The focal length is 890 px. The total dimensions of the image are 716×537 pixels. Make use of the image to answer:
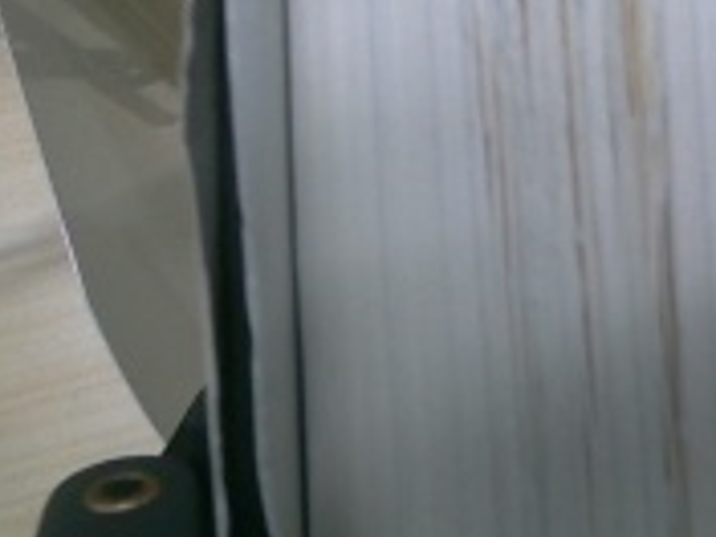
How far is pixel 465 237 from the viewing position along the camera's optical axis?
64 mm

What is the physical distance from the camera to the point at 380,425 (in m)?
0.065

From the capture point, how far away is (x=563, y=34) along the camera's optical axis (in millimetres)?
63

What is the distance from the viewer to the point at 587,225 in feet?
0.203

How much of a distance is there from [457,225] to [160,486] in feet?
0.119

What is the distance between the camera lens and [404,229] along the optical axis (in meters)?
0.065

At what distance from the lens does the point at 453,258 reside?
64 millimetres

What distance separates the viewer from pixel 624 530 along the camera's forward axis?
6.1cm

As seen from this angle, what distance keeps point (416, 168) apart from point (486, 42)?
11 mm

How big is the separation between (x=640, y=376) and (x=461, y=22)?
2.9 cm

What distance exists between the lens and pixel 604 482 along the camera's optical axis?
0.061 meters

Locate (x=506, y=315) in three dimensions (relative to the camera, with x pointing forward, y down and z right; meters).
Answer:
(0.063, 0.003, 0.011)

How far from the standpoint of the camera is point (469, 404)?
63 mm

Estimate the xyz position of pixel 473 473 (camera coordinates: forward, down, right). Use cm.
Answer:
(6.3, 1.5, 0.8)

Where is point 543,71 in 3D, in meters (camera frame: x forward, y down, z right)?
(0.063, -0.014, 0.014)
